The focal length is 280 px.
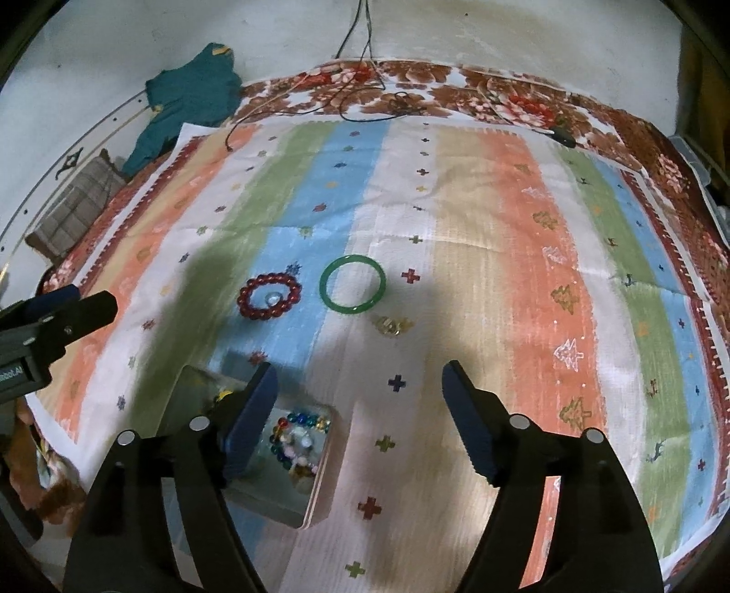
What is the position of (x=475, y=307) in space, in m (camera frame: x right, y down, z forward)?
(0.116, 0.010, 0.278)

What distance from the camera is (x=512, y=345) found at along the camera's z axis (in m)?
0.253

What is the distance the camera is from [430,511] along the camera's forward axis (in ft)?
0.568

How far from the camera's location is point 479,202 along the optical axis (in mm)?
365

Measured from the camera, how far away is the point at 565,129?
1.644ft

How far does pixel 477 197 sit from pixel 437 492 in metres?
0.375

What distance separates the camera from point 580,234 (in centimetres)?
32.4

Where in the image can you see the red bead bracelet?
(270, 298)

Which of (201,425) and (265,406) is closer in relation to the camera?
(201,425)

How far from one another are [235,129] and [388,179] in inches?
21.03

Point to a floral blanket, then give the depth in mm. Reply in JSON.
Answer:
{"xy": [456, 87], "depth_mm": 603}

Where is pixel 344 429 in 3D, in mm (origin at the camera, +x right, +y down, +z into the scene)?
(-17, 114, 225)

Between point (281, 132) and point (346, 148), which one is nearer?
point (346, 148)

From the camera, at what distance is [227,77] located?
0.700 metres

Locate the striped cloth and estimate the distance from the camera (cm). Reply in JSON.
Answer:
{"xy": [548, 256], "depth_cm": 30.5}

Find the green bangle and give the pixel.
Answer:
(352, 284)

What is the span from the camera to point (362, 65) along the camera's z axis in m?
0.686

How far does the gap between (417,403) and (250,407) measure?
7.02 inches

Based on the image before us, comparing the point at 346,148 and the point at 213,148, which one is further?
the point at 213,148

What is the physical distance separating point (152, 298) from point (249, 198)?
0.753 feet

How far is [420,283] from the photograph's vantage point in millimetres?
300
